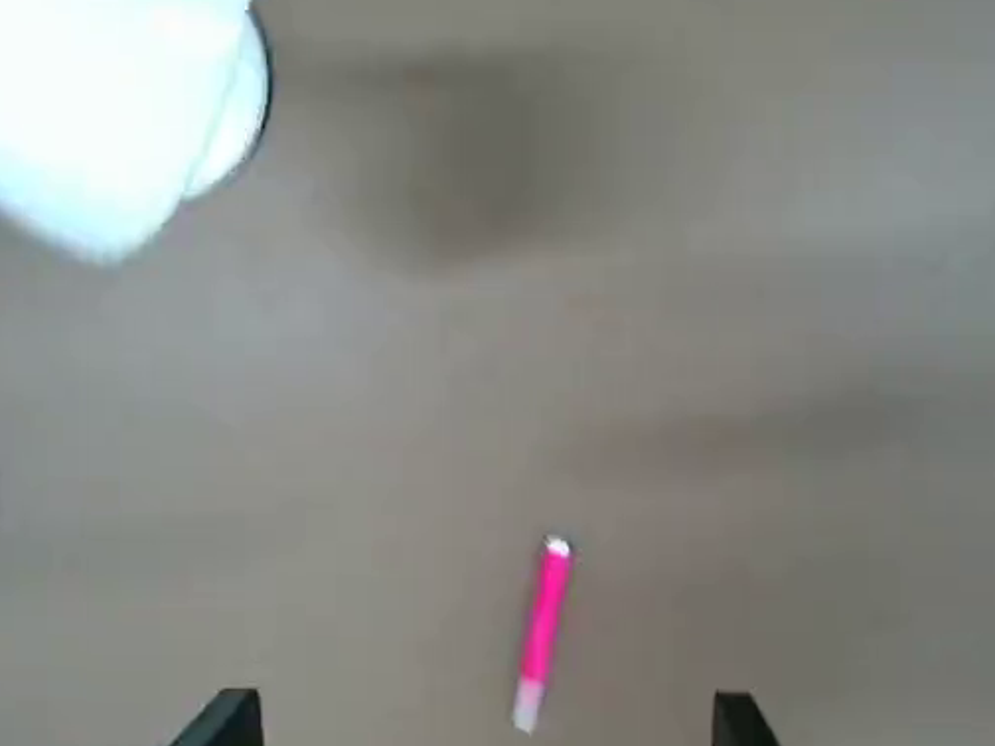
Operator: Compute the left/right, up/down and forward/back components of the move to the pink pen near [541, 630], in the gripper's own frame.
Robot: right 0.9 cm, down 10.6 cm, forward 33.2 cm
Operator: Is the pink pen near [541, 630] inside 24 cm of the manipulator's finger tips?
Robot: no
